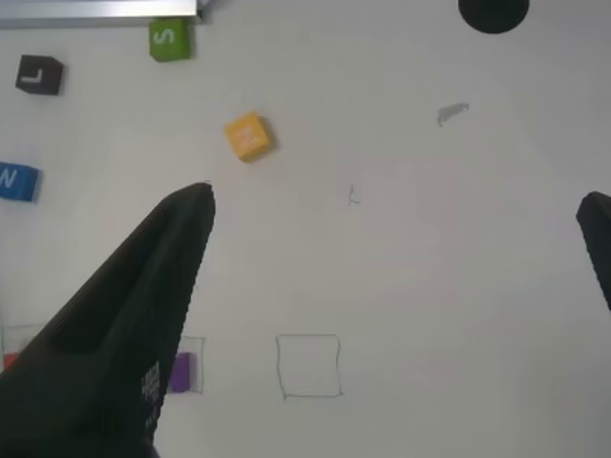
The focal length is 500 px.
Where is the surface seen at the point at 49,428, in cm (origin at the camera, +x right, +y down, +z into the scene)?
(-3.5, 2.8, 7.2)

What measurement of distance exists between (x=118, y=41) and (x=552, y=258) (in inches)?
16.25

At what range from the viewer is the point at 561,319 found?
0.361 metres

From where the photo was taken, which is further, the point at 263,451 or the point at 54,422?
the point at 263,451

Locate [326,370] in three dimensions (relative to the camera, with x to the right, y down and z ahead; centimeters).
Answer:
(1.7, 11.0, 38.8)

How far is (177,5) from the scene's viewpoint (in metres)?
0.432

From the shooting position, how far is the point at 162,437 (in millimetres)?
404

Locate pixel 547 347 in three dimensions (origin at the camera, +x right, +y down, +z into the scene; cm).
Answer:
(18.5, 9.0, 36.0)

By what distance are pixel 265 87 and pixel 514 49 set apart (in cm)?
21.0

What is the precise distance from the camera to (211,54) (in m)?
0.438

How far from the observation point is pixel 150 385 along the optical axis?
9.6 cm

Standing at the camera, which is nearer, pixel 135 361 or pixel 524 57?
pixel 135 361

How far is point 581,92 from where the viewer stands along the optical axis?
379 mm

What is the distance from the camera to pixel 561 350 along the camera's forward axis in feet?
1.175

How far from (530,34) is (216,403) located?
15.51 inches

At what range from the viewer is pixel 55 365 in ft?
0.269

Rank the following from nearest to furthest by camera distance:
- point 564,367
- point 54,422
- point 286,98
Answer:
point 54,422 → point 564,367 → point 286,98

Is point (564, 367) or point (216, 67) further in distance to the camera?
point (216, 67)

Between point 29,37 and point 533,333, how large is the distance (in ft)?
1.655

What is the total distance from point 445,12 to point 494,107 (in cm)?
9.2

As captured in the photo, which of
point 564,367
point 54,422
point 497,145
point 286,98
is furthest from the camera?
point 286,98

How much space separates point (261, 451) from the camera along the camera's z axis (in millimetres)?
389

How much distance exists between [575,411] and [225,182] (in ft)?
1.074
